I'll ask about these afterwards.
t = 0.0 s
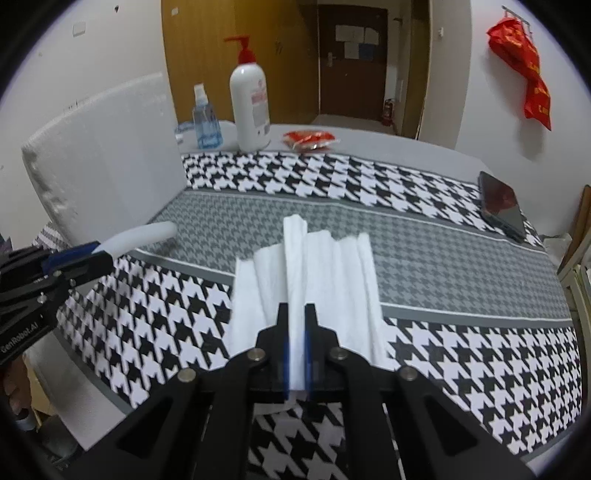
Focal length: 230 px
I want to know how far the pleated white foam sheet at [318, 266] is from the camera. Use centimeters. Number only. 15.7
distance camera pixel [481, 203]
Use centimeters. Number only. 22.9
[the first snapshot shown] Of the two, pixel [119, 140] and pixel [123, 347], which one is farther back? pixel [119, 140]
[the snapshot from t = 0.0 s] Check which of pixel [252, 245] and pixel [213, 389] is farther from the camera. pixel [252, 245]
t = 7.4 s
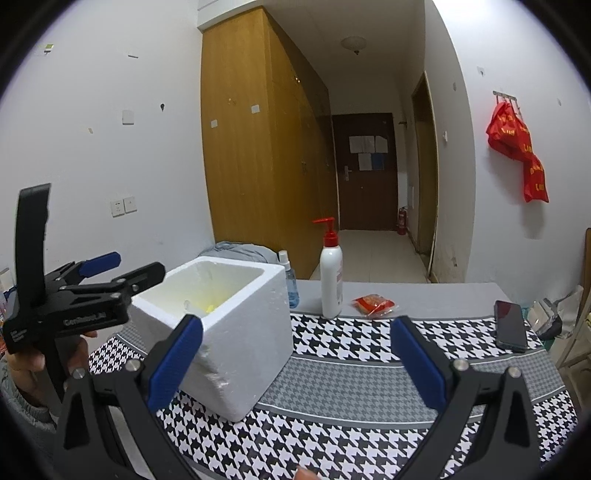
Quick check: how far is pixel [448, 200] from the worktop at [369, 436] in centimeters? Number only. 178.6
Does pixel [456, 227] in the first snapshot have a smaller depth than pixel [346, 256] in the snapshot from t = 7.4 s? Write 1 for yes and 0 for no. 1
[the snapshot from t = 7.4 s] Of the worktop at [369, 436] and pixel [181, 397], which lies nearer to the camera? worktop at [369, 436]
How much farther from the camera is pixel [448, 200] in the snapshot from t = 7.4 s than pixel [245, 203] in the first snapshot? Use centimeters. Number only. 121.2
